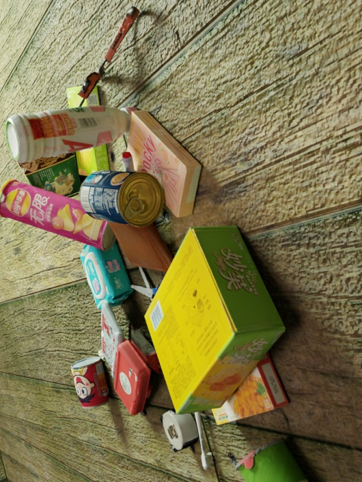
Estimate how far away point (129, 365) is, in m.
1.105
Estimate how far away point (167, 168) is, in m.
0.873
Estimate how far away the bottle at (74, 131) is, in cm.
90.8
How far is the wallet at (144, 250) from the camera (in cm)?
96.9
